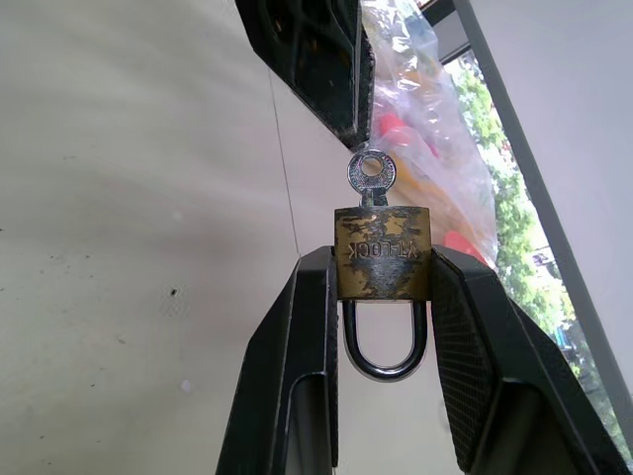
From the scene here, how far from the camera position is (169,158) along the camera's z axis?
0.248 metres

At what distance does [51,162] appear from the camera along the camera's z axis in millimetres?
191

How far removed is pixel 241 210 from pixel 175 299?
3.41 inches

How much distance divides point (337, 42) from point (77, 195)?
161 mm

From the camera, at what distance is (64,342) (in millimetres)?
168

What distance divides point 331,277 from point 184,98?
0.238 m

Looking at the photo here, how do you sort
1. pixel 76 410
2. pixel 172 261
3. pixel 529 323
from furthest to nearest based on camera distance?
1. pixel 172 261
2. pixel 76 410
3. pixel 529 323

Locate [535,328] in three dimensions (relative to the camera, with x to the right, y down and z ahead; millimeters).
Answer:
(37, 15, 64)

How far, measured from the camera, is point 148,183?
230mm

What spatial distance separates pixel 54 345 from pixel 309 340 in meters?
0.150

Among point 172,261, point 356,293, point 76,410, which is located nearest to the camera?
point 356,293

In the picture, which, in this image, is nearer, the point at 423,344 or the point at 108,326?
the point at 423,344

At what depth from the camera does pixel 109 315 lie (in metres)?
0.186

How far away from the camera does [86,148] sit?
0.208 metres

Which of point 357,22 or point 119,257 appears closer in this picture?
point 357,22

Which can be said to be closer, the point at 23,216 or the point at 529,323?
the point at 529,323

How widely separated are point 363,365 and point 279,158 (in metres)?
0.254

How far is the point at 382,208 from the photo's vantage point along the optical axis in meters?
0.101

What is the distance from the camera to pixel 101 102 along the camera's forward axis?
0.742ft

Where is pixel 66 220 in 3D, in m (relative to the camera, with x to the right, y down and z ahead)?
(-0.118, -0.008, 0.187)

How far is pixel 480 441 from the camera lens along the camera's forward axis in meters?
0.063

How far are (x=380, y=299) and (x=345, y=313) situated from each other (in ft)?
0.039

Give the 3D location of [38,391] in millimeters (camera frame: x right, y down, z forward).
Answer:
(-109, 62, 154)
